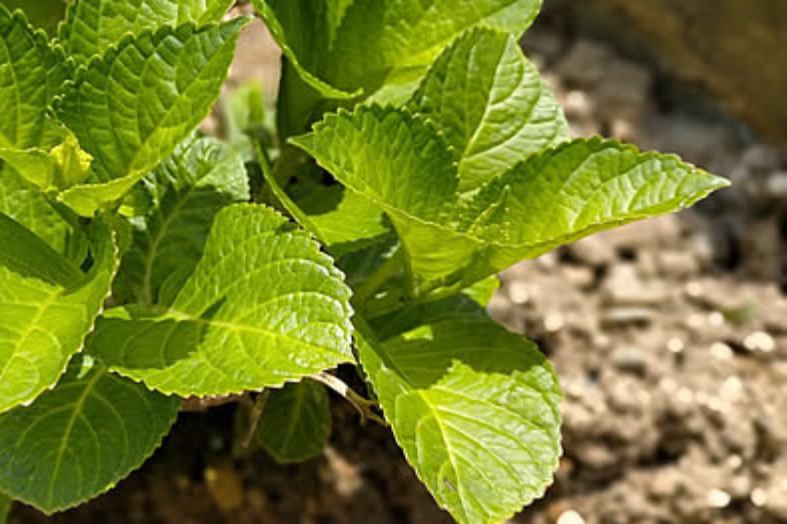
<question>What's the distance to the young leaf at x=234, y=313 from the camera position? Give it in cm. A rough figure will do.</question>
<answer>57 centimeters</answer>
